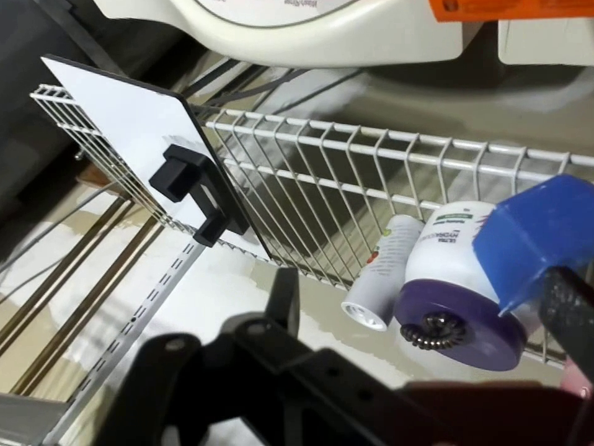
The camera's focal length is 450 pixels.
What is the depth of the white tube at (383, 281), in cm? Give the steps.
Actual size ≈ 9.7 cm
Endpoints: (359, 323), (419, 220)
Apparent size = √((419 - 359)² + (323 - 220)²) = 119 px
Distance from the camera = focal length · actual size / apparent size = 450 · 9.7 / 119 = 36.7 cm
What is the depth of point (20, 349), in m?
0.785
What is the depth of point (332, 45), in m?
0.517
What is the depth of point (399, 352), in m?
0.582
